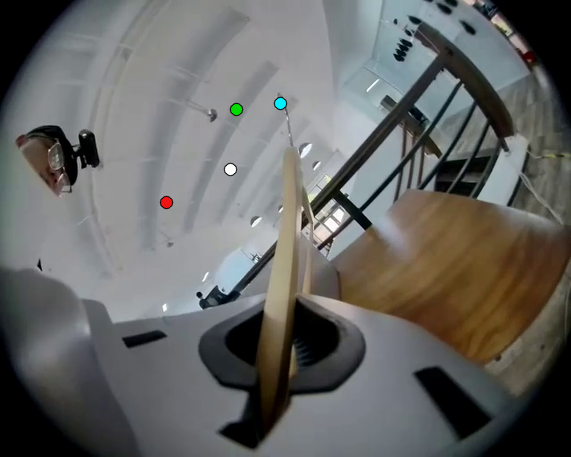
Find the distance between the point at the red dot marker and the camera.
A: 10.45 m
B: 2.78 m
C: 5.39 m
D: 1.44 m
B

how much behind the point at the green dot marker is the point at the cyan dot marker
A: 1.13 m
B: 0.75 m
B

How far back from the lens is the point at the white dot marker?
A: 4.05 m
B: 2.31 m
A

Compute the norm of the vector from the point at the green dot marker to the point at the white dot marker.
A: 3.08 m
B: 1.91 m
B

